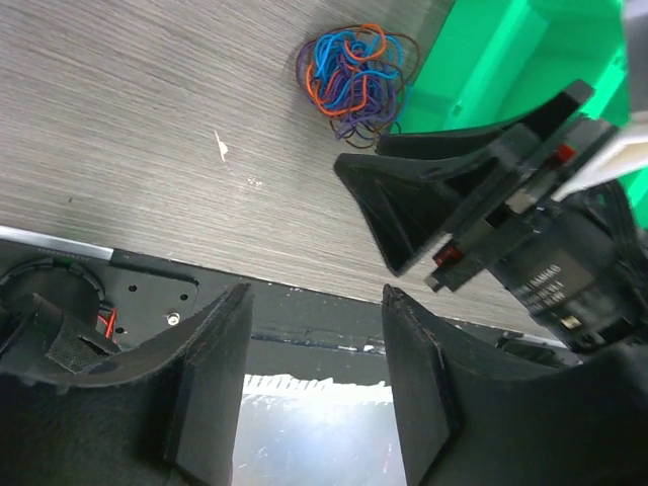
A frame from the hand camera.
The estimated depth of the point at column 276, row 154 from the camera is 31.8cm.
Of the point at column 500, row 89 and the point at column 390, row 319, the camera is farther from the point at column 500, row 89.
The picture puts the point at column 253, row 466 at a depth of 45.4cm.
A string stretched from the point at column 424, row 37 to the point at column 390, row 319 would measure 27.8cm.
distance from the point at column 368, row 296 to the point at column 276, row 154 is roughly 17.9cm
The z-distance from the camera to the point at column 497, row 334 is 52.8cm.
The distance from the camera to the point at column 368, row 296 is 41.5cm.
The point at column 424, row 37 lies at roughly 32.2cm from the camera.
